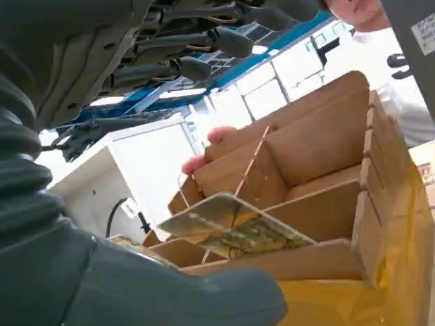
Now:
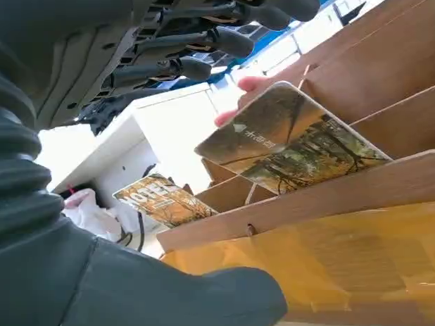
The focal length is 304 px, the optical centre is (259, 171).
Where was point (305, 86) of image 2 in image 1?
[263, 147]
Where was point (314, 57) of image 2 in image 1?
[273, 119]
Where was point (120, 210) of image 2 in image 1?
hidden
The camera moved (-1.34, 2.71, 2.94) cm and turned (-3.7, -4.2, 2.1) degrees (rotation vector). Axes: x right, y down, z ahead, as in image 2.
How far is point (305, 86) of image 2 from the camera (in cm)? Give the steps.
In image 1: (263, 147)
Lens distortion: small
With the camera's turn undone = (263, 147) rotated by (3.7, 4.2, -2.1) degrees = (284, 126)
Disparity in y = 126 − 86 = 40 px
Pixels from centre = 126 − 171 = -45 px
Depth = (focal length × move down − pixels from centre × move ahead) ÷ disparity = (304 × 2.71 − (-45) × 2.94) ÷ 40 = (823.84 − (-132.3)) ÷ 40 = 956.14 ÷ 40 = 23.9 cm
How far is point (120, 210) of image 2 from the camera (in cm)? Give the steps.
In image 1: hidden, so can't triangulate
Depth by eye ≈ 85.2 cm
